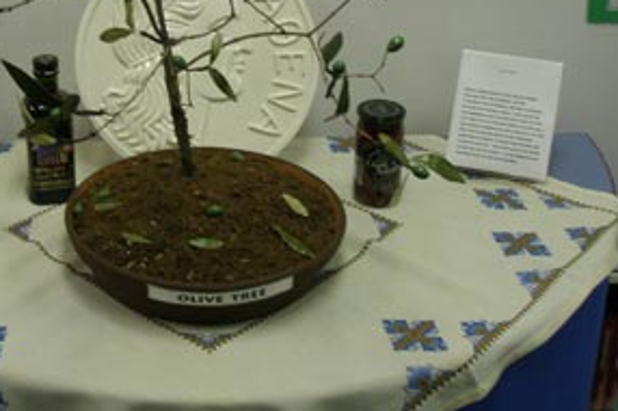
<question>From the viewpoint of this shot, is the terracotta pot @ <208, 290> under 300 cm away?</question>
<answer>Yes.</answer>
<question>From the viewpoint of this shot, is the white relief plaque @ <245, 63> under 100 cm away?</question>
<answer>No.</answer>
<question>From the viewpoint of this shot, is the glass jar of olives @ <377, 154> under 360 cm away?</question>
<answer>Yes.</answer>
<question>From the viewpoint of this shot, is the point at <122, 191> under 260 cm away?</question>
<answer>Yes.</answer>
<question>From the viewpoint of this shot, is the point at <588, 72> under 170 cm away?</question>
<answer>No.</answer>
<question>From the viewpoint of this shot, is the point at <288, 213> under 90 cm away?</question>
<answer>No.</answer>
